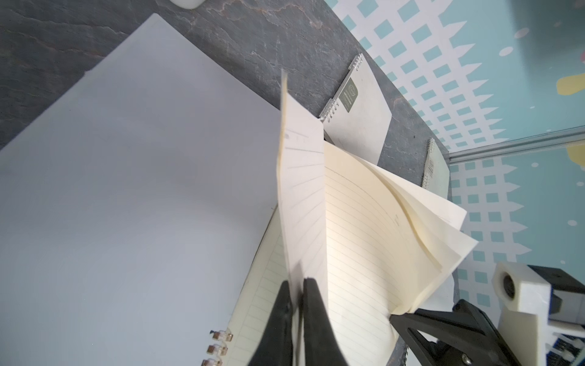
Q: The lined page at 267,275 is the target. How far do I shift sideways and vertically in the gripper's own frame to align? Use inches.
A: Left 1.2 in, down 3.9 in
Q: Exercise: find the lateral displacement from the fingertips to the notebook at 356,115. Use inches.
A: Right 4.3 in
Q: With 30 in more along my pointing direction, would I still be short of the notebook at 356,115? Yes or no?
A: No
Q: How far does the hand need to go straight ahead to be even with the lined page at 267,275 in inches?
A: 3.6 in
